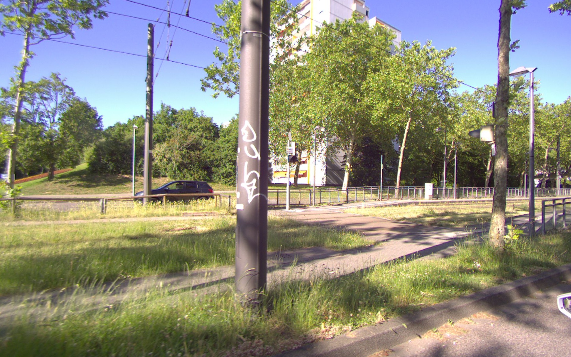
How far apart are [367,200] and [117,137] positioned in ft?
105

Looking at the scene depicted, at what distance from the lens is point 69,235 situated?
6.96 m

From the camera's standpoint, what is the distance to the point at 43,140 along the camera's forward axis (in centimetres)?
2855

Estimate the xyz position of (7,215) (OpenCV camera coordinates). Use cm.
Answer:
(-979, 116, 1023)

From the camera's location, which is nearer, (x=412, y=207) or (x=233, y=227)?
(x=233, y=227)

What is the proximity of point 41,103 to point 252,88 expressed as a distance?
40.6 meters

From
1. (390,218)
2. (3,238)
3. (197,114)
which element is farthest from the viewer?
(197,114)

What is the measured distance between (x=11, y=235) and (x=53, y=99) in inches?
1371

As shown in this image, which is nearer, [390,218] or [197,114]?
[390,218]

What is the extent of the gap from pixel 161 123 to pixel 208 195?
28.8 m

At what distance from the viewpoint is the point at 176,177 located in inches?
1413

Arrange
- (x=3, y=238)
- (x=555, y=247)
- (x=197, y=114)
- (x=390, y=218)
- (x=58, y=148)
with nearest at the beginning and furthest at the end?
(x=555, y=247) < (x=3, y=238) < (x=390, y=218) < (x=58, y=148) < (x=197, y=114)

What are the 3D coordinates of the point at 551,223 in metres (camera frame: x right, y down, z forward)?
(7.61, 1.19, 8.45)

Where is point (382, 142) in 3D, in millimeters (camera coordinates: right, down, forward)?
(14763, -5636, 45689)

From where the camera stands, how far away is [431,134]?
138 feet

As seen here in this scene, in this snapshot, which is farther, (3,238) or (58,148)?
(58,148)

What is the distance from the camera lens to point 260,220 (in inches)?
116

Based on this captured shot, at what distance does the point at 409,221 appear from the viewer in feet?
34.9

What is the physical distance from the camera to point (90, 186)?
31.3 meters

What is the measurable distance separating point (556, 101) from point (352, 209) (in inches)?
1356

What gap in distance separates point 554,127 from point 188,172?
1767 inches

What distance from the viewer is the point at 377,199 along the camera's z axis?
1884 cm

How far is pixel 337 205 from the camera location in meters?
16.5
